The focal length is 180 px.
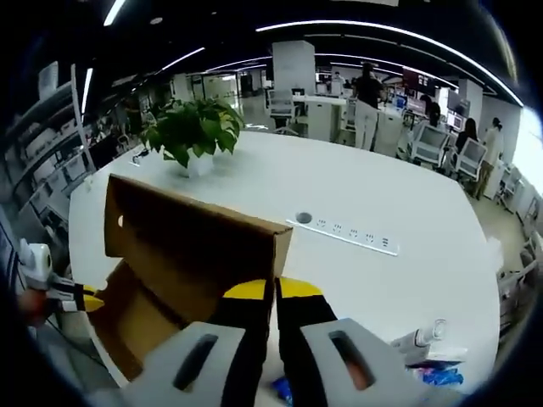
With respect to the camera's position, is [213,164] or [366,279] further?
[213,164]

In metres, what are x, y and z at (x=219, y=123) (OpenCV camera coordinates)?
(-0.172, -0.250, 0.523)

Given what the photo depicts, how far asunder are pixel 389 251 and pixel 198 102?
2.318 ft

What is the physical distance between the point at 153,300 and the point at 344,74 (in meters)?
6.18

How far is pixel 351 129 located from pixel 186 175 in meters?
2.58

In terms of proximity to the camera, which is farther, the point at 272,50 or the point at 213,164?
the point at 272,50

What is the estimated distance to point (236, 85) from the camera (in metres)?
4.98

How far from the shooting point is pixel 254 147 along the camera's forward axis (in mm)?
847

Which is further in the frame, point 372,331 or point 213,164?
point 213,164

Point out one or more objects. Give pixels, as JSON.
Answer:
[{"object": "lid", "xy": [195, 246]}]

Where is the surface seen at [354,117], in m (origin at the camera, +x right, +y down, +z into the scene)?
(1.226, -1.246, 2.277)

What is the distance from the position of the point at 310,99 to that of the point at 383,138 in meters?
1.35

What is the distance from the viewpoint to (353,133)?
8.200ft

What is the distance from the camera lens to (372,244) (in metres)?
0.35

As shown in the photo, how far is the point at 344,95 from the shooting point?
13.016 feet

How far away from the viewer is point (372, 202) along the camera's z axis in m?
0.47

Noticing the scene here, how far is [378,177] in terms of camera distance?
57.7cm

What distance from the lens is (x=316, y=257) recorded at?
347 millimetres
